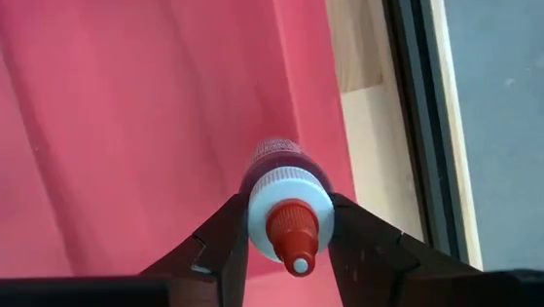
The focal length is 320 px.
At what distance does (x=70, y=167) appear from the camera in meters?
0.20

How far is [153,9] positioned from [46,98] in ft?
0.28

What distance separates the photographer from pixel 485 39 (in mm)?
1074

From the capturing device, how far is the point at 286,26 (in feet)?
0.66

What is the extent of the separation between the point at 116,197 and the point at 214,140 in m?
0.07

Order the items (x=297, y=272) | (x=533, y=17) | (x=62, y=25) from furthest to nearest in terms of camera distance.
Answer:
1. (x=533, y=17)
2. (x=62, y=25)
3. (x=297, y=272)

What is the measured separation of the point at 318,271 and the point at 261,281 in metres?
0.04

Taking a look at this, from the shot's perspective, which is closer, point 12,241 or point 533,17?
point 12,241

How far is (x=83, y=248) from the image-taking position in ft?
0.67

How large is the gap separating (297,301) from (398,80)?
6.70 inches

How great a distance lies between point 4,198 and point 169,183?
0.340 ft

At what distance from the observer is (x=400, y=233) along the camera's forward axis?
0.08 meters

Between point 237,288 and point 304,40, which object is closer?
point 237,288

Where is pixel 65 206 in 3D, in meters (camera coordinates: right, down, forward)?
(-0.133, 0.034, 0.199)

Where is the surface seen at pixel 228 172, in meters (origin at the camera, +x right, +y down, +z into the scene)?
(-0.029, 0.012, 0.209)

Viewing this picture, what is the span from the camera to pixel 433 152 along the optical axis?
209 millimetres

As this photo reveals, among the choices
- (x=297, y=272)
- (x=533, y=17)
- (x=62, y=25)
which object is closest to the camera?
(x=297, y=272)

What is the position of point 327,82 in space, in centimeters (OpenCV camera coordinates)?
(3.6, -4.6, 20.9)

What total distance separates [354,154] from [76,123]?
0.596 ft

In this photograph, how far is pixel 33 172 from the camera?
0.19 metres

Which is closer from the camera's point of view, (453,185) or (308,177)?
(308,177)

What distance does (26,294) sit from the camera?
0.03 m

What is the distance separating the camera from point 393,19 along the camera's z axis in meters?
0.20
